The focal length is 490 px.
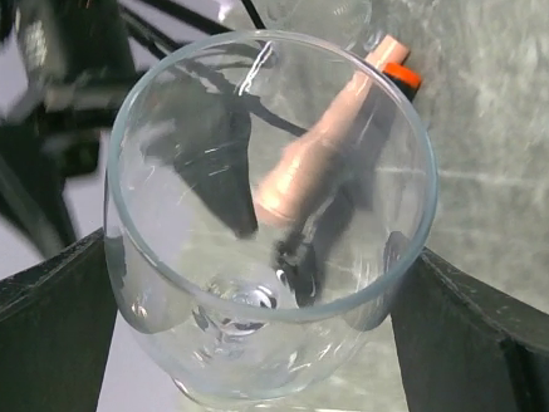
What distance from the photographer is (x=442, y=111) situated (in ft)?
1.290

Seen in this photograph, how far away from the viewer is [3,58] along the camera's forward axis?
0.627 metres

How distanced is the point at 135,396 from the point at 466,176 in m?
0.476

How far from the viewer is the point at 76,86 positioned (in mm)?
227

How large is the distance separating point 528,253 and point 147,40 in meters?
0.495

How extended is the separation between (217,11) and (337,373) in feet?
2.179

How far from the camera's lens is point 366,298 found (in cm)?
10.7

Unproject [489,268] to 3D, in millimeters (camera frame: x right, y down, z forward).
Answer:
(144, 41, 329)

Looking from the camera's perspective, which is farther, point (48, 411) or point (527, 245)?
point (527, 245)

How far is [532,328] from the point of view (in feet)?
0.260

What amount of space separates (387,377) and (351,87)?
294mm

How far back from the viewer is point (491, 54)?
366mm

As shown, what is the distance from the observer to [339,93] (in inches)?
5.59

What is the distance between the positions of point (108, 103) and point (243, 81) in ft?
0.389

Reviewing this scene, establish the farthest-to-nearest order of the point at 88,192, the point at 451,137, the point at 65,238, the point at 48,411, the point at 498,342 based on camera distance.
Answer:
the point at 88,192, the point at 451,137, the point at 65,238, the point at 48,411, the point at 498,342

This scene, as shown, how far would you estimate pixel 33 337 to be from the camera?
0.094 metres

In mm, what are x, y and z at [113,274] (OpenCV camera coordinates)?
(-43, 18, 133)

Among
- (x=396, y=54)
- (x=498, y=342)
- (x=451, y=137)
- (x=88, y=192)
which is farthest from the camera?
(x=88, y=192)

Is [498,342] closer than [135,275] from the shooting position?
Yes

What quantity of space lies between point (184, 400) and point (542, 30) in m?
0.546

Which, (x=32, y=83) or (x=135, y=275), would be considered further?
(x=32, y=83)

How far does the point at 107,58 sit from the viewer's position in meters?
0.246

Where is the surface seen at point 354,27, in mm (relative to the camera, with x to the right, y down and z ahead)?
(85, -189, 511)
